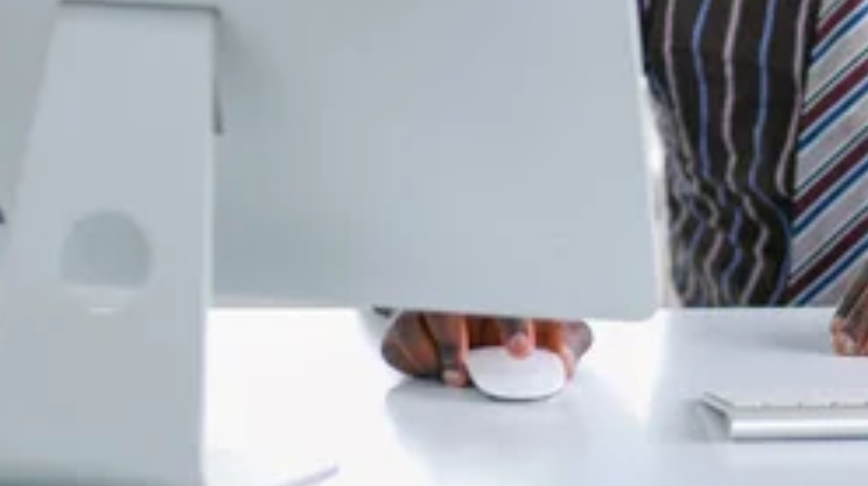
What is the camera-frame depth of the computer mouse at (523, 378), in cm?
187.9
